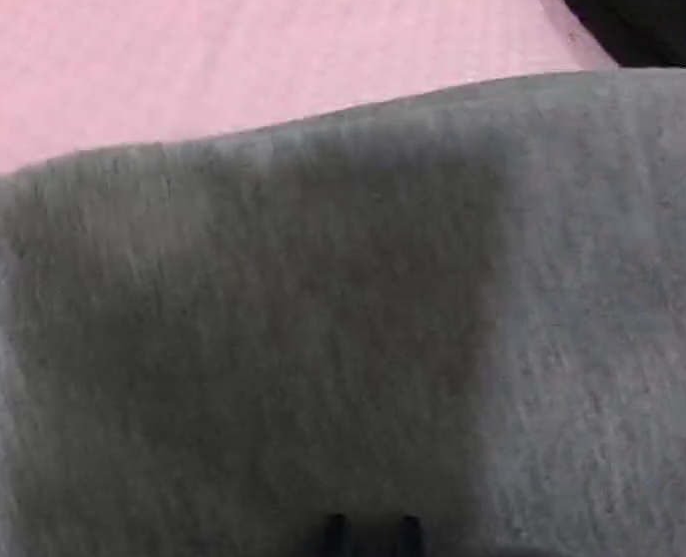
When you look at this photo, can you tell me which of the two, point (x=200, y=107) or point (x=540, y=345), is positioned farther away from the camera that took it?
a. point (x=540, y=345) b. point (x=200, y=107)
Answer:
b. point (x=200, y=107)
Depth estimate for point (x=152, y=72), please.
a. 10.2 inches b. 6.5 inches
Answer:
b. 6.5 inches
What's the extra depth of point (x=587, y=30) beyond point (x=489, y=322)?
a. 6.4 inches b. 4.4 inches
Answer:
b. 4.4 inches
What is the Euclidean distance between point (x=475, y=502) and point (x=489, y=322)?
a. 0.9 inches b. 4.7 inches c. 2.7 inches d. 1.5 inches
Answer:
d. 1.5 inches
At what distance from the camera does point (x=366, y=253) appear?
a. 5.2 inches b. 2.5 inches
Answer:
a. 5.2 inches
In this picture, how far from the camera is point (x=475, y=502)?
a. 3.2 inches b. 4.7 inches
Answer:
b. 4.7 inches
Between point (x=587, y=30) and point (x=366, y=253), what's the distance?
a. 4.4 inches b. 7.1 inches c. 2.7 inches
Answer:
b. 7.1 inches
